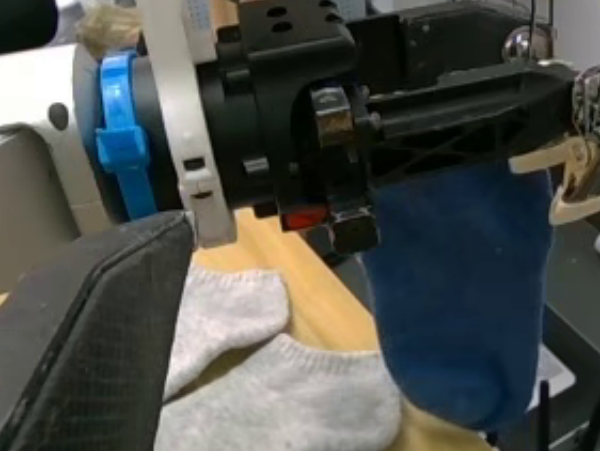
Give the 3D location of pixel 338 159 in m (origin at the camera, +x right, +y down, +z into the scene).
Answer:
(0.010, -0.017, 0.217)

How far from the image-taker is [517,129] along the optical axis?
0.228m

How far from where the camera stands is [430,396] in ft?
1.266

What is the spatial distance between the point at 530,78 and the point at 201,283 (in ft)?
1.018

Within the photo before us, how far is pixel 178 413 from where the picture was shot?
43.3cm

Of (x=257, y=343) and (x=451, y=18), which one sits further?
(x=257, y=343)

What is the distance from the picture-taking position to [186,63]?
0.211m

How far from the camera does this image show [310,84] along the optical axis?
8.60 inches

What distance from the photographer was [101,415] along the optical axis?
0.080 metres

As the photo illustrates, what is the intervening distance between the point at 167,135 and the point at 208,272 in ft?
0.970

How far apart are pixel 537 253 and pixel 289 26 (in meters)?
0.151

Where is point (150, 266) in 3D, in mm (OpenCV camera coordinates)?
(-16, 4, 94)

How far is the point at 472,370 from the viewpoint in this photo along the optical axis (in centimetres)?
37.2

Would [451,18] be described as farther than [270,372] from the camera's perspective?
No

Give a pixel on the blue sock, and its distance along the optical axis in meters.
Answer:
(464,285), 0.336 meters

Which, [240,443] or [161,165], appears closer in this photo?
[161,165]

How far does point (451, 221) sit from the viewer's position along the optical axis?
312mm
